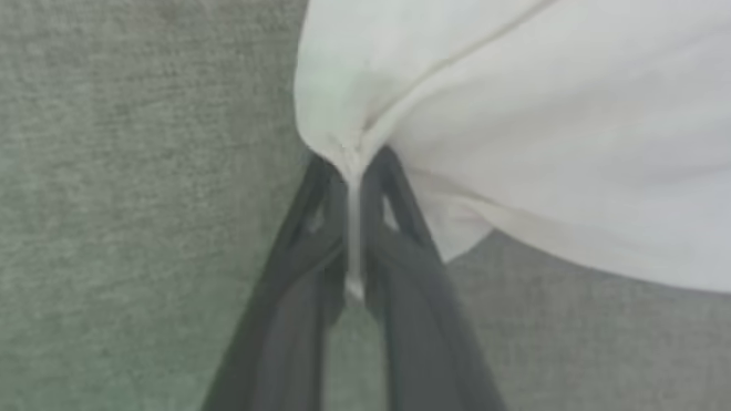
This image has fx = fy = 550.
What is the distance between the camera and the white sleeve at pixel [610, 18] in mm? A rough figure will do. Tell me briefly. The white sleeve at pixel [610, 18] is at a depth of 84 mm.
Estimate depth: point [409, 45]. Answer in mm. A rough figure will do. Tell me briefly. The depth of point [409, 45] is 85 mm.
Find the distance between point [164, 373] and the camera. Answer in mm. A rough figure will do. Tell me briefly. In camera coordinates, point [164, 373] has a depth of 100 mm.
